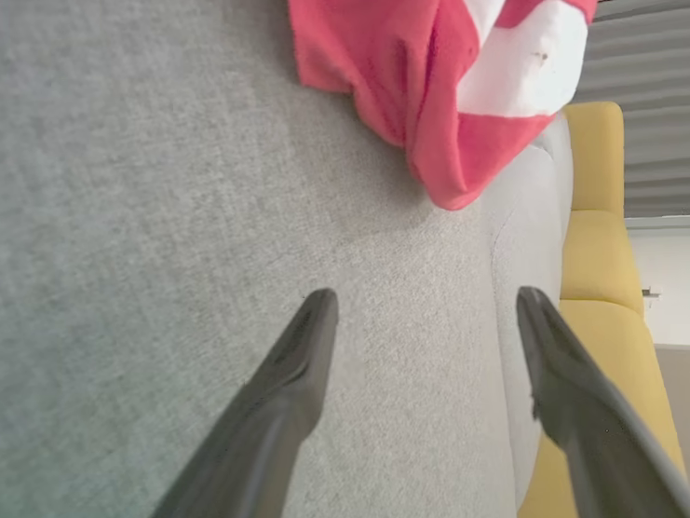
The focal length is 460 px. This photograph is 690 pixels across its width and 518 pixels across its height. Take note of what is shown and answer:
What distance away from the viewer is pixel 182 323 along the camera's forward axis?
0.395ft

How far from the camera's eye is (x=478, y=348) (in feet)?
1.111

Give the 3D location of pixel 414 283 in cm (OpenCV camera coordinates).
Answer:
(3.5, 1.2, 22.4)

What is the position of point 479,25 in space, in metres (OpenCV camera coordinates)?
(0.040, -0.070, 0.132)

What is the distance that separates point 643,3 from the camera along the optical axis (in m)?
2.724

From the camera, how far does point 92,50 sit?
0.103 metres

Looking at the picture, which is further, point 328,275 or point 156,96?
point 328,275

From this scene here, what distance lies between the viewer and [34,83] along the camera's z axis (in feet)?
0.312

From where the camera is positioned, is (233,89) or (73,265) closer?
(73,265)

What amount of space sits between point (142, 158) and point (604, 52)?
12.015ft

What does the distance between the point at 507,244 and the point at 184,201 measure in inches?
24.82

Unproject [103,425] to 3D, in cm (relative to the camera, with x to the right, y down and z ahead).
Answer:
(-5.1, 3.6, 10.5)

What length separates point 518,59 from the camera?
0.485 feet

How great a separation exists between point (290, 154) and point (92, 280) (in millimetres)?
71

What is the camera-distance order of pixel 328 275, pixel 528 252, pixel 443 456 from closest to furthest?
1. pixel 328 275
2. pixel 443 456
3. pixel 528 252

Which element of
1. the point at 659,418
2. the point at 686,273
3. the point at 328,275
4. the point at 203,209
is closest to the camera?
the point at 203,209

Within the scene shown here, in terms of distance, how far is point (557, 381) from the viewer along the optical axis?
0.076m

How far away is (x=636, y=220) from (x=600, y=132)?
1.089 m

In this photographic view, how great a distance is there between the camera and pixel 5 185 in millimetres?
92

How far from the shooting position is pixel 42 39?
9.6 cm

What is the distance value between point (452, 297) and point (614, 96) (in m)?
3.472

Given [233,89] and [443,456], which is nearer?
[233,89]
